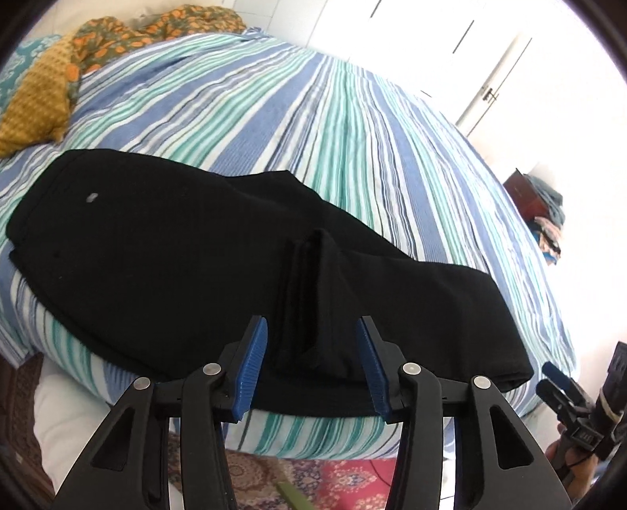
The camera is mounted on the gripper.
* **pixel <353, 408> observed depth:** 15.9 centimeters
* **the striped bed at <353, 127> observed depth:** 48.8 centimeters
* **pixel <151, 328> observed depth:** 13.6 centimeters
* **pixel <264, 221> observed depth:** 23.0 centimeters
